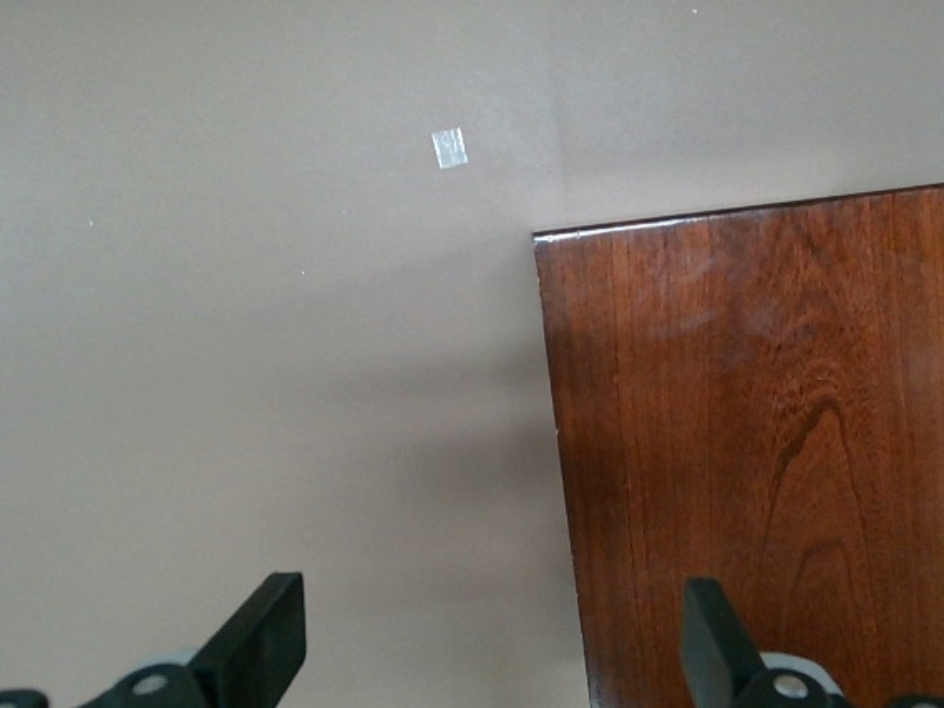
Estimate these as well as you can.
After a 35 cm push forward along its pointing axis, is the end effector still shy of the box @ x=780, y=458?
no

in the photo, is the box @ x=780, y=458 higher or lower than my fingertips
higher

